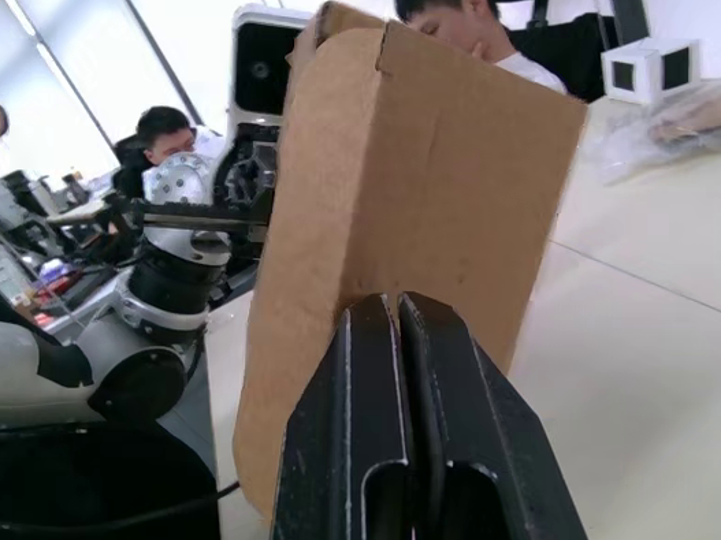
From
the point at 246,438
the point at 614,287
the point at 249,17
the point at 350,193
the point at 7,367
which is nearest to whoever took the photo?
the point at 350,193

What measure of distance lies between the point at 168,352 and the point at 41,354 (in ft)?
0.249

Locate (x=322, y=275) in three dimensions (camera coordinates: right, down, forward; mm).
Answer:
(-8, 1, 107)

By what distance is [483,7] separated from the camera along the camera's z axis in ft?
3.172

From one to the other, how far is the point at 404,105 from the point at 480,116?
0.019m

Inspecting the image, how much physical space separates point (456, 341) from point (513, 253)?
0.054m

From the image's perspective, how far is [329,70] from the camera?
107 millimetres

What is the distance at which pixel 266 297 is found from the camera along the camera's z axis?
12.8 cm

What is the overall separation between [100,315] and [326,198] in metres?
0.313

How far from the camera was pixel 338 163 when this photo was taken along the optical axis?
0.341ft

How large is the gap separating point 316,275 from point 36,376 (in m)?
0.290

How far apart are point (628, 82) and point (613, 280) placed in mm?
466

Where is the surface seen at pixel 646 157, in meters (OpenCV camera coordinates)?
(0.307, -0.121, 0.578)

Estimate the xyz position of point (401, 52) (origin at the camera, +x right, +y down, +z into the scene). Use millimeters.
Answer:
(7, -39, 97)

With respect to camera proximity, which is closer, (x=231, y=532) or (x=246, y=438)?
(x=246, y=438)

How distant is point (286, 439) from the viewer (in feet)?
0.213

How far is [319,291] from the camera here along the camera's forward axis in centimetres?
10.8

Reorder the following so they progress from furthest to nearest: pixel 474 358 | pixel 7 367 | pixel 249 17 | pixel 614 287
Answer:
pixel 614 287 > pixel 7 367 > pixel 249 17 > pixel 474 358

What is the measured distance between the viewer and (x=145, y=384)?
0.360 meters

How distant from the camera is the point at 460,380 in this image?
6.8cm

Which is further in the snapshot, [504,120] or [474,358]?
[504,120]

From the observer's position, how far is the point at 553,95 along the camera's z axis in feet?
0.384

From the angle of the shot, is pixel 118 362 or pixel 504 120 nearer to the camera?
pixel 504 120
